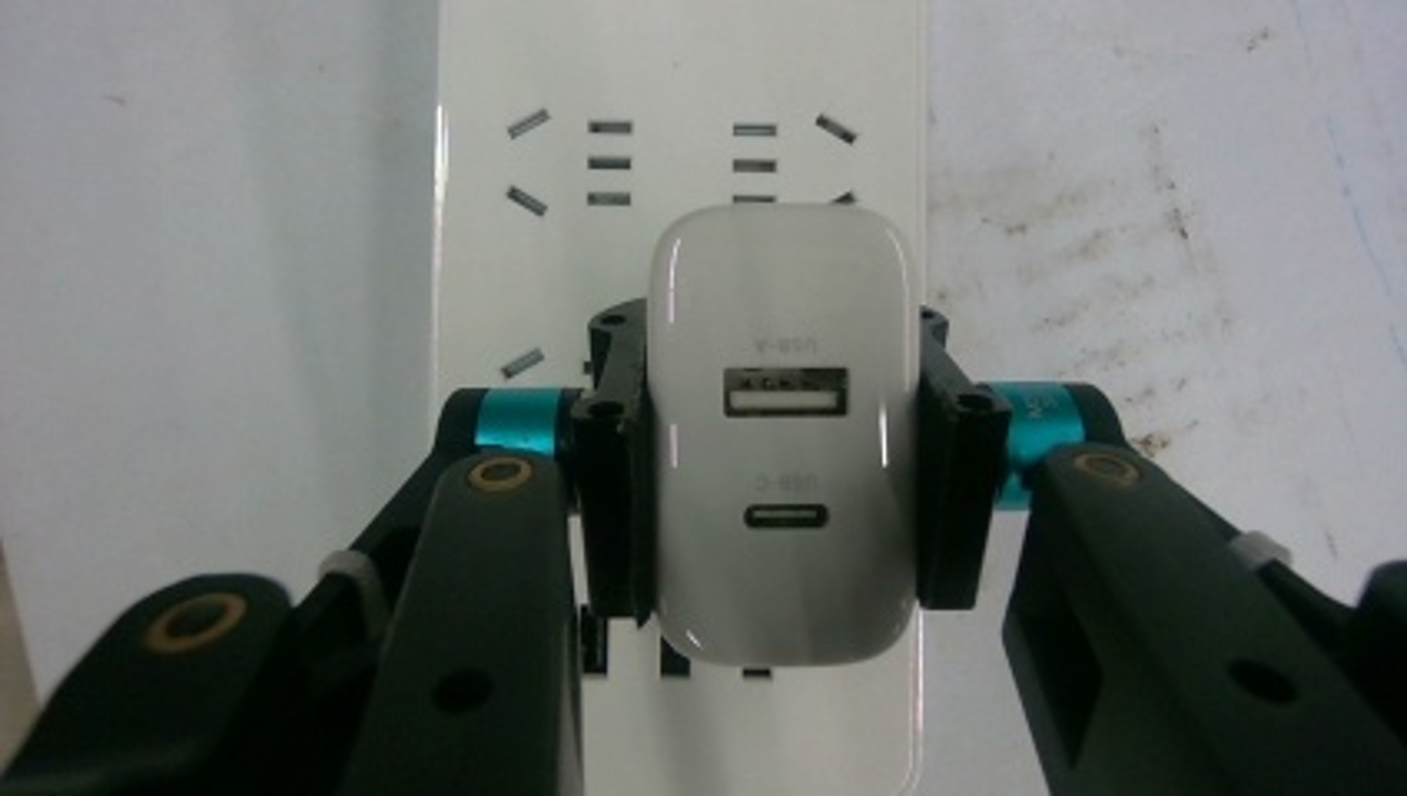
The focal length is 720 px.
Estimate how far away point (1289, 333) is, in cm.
15.6
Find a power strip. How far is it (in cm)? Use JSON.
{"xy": [638, 111], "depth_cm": 12.5}
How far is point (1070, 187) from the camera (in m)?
0.16
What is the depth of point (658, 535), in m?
0.09
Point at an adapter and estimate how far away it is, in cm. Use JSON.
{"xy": [784, 306], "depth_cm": 9.2}
